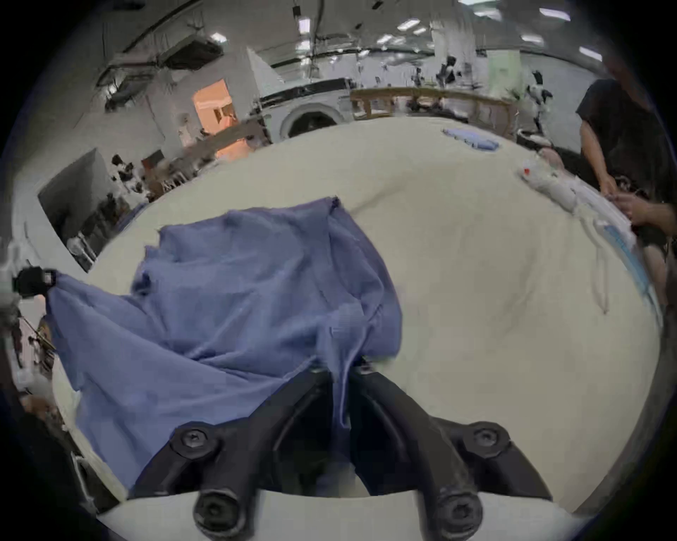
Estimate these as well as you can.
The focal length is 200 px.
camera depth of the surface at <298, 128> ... 111.4 centimetres
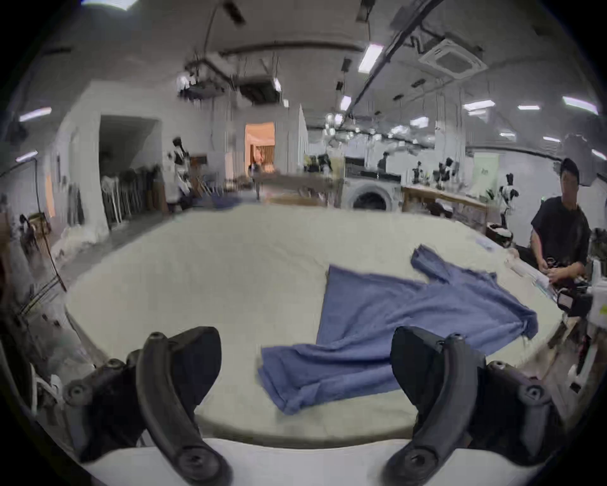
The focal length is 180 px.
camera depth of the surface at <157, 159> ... 331.7 centimetres
